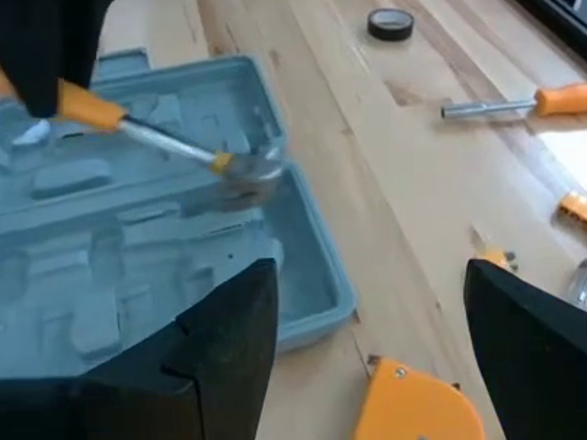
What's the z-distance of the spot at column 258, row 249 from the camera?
0.277 m
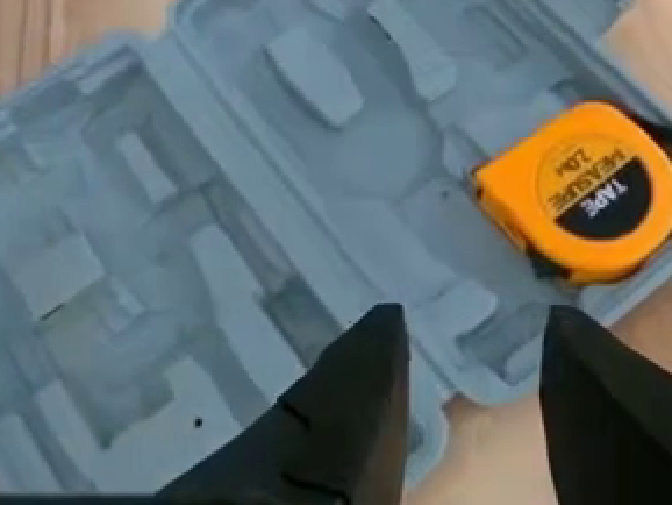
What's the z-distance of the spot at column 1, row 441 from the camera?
0.256 m
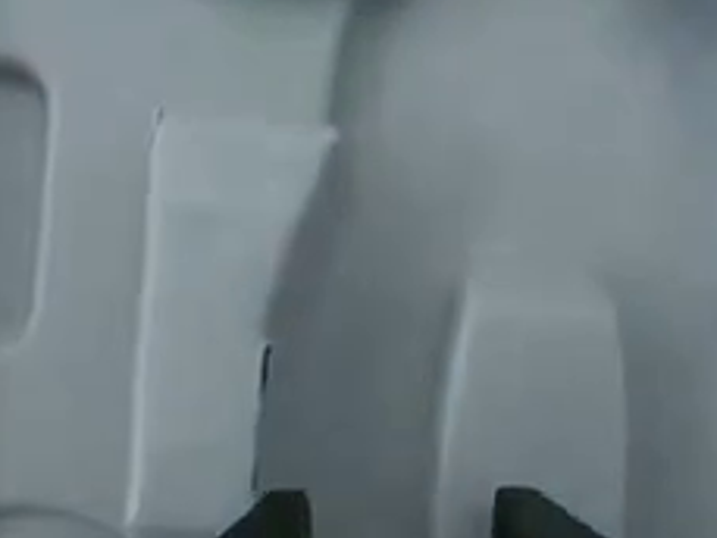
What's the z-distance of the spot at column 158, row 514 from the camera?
0.111 m
